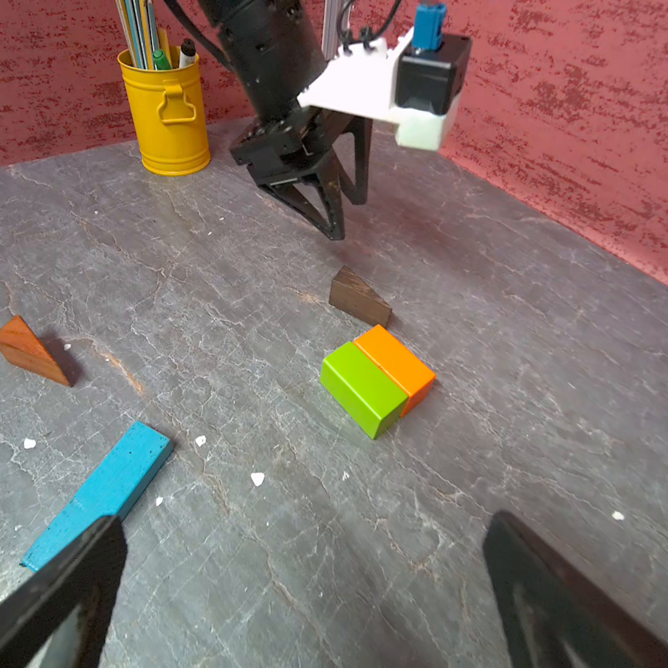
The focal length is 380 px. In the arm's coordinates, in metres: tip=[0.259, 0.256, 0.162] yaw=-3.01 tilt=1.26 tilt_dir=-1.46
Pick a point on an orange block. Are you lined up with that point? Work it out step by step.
Orange block: pixel (378, 344)
Where the gripper would land if it went straight down: (289, 642)
Gap right in the image ~ 0.064 m
Gap up in the image ~ 0.168 m
Image right, in the arm's axes = (cos(yaw), sin(yaw)) = (cos(-3.01), sin(-3.01)) = (-0.991, -0.131)
Image up, in the arm's axes = (-sin(yaw), cos(yaw)) = (0.131, -0.991)
Move = gap right * image right + gap up * image up = 0.064 * (-0.991, -0.131) + 0.168 * (0.131, -0.991) = (-0.041, -0.175) m
Target = tip + move = (0.259, 0.256) + (-0.041, -0.175) = (0.218, 0.081) m
Distance to move = sqrt((-0.041)**2 + (-0.175)**2) = 0.180 m
Lined up (within 0.02 m)? 0.180 >= 0.02, so no
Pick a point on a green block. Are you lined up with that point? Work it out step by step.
Green block: pixel (367, 393)
Where the gripper would land if it went straight down: (289, 642)
Gap right in the image ~ 0.050 m
Gap up in the image ~ 0.127 m
Image right, in the arm's axes = (cos(yaw), sin(yaw)) = (cos(-3.01), sin(-3.01)) = (-0.991, -0.131)
Image up, in the arm's axes = (-sin(yaw), cos(yaw)) = (0.131, -0.991)
Move = gap right * image right + gap up * image up = 0.050 * (-0.991, -0.131) + 0.127 * (0.131, -0.991) = (-0.033, -0.132) m
Target = tip + move = (0.259, 0.256) + (-0.033, -0.132) = (0.226, 0.124) m
Distance to move = sqrt((-0.033)**2 + (-0.132)**2) = 0.136 m
Lined up (within 0.02 m)? 0.136 >= 0.02, so no
